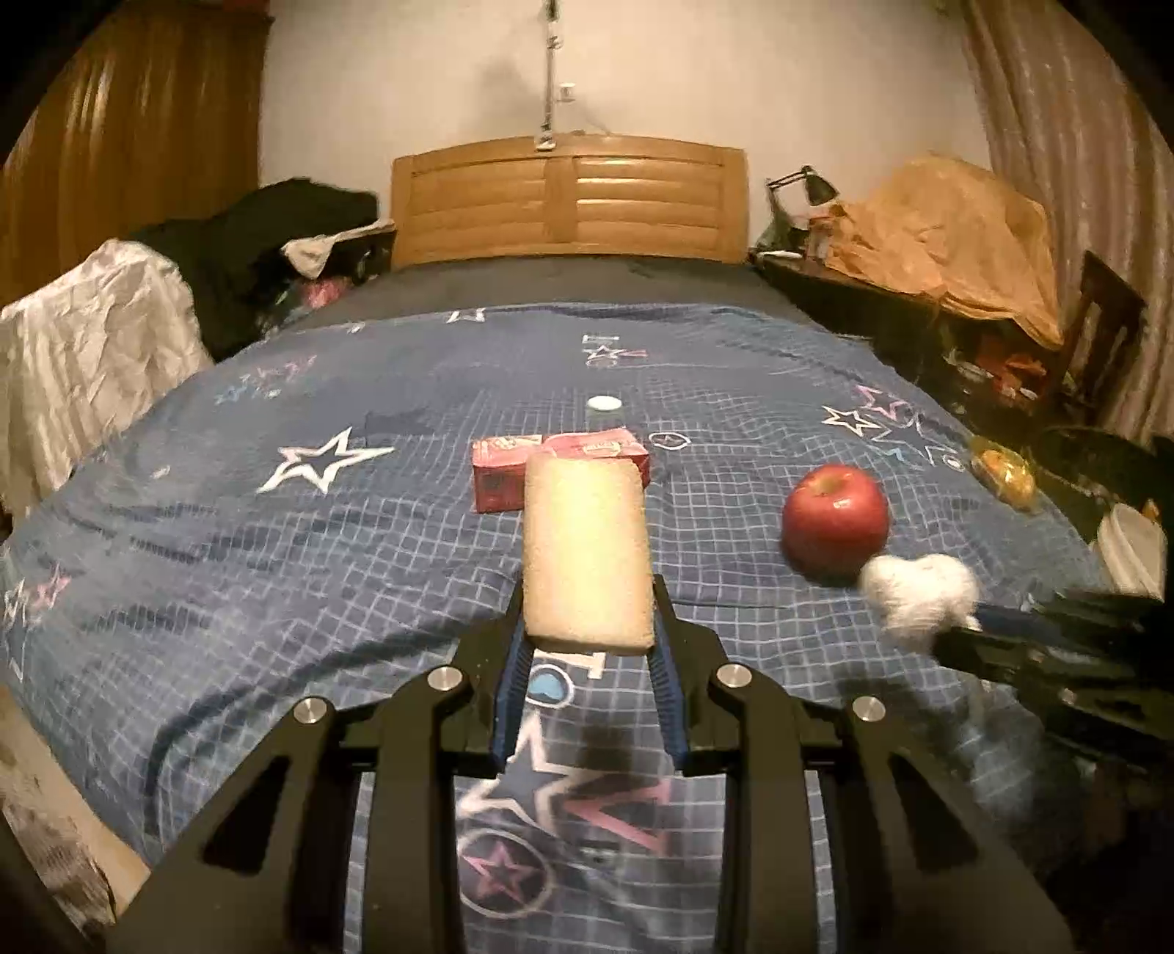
Getting the red apple to the pale yellow sponge means moving it which way on screen, right or left?
left
For a robot that picked up the wooden headboard seen at 569,199, which way would it carry it to reach the red apple, left or right in the frame?
right
Please state how far the small white cap seen at 604,402 has to travel left/right, up/down and forward/back, in directions relative to the camera, to get to the red carton seen at 500,474. I need it in inches. Positive means right and down and forward.
(-3, 3, -7)
Would carrying the small white cap seen at 604,402 to the pale yellow sponge move it farther from the camera or closer to the camera?
closer
What depth direction, closer to the camera or farther from it, takes the red apple to the pale yellow sponge?
closer
Which direction on screen, down or up, brings the red apple to the wooden headboard seen at 569,199?
up
